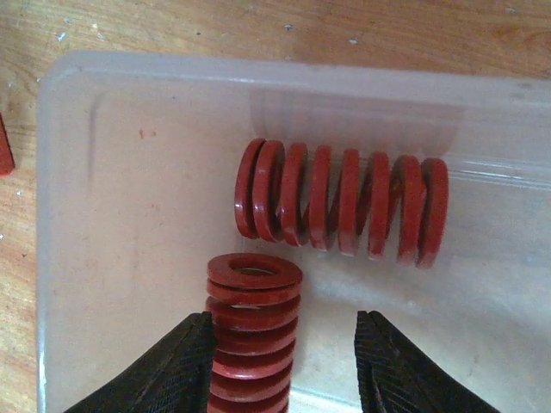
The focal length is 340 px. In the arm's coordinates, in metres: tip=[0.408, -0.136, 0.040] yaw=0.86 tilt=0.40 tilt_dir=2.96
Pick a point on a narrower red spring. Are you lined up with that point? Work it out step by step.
Narrower red spring: pixel (253, 328)
Spot straight below the gripper: (283, 328)
Offset right in the picture ~ -0.008 m
Offset up in the picture ~ 0.002 m
Picture right, in the arm's axes = (cos(yaw), sin(yaw)) = (cos(0.86), sin(0.86)) = (0.652, 0.758)
Picture up, in the arm's axes = (-sin(yaw), cos(yaw)) = (-0.758, 0.652)
Move = offset right * picture right + offset up * picture up = -0.008 * (0.652, 0.758) + 0.002 * (-0.758, 0.652) = (-0.007, -0.005) m
Target = tip + move = (0.408, -0.136) + (-0.007, -0.005) = (0.401, -0.141) m
Length of the move = sqrt((-0.007)**2 + (-0.005)**2) = 0.009 m
Lined up (within 0.02 m)? 0.009 < 0.02, so yes
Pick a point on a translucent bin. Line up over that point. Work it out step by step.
Translucent bin: pixel (102, 216)
Spot straight below the gripper: (283, 328)
Offset right in the picture ~ -0.083 m
Offset up in the picture ~ 0.027 m
Picture right, in the arm's axes = (cos(yaw), sin(yaw)) = (cos(0.86), sin(0.86)) = (0.652, 0.758)
Picture up, in the arm's axes = (-sin(yaw), cos(yaw)) = (-0.758, 0.652)
Move = offset right * picture right + offset up * picture up = -0.083 * (0.652, 0.758) + 0.027 * (-0.758, 0.652) = (-0.075, -0.045) m
Target = tip + move = (0.408, -0.136) + (-0.075, -0.045) = (0.333, -0.181) m
Length of the move = sqrt((-0.075)**2 + (-0.045)**2) = 0.087 m
Lined up before moving (within 0.02 m)? 0.087 >= 0.02, so no
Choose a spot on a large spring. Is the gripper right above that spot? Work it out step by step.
Large spring: pixel (343, 205)
Spot straight below the gripper: (283, 328)
Offset right in the picture ~ 0.016 m
Offset up in the picture ~ 0.036 m
Picture right, in the arm's axes = (cos(yaw), sin(yaw)) = (cos(0.86), sin(0.86)) = (0.652, 0.758)
Picture up, in the arm's axes = (-sin(yaw), cos(yaw)) = (-0.758, 0.652)
Move = offset right * picture right + offset up * picture up = 0.016 * (0.652, 0.758) + 0.036 * (-0.758, 0.652) = (-0.017, 0.036) m
Target = tip + move = (0.408, -0.136) + (-0.017, 0.036) = (0.391, -0.100) m
Length of the move = sqrt((-0.017)**2 + 0.036**2) = 0.040 m
Lined up (within 0.02 m)? 0.040 >= 0.02, so no
